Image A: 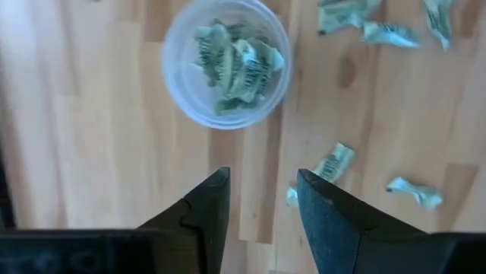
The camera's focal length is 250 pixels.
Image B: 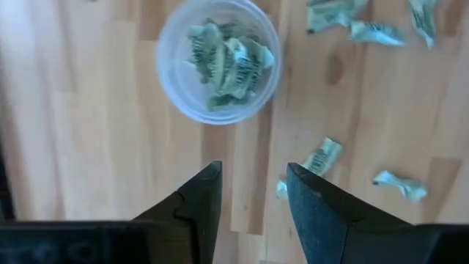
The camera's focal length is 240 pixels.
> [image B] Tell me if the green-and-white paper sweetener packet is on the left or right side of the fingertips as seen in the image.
right
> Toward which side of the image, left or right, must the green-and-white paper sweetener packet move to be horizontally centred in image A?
left
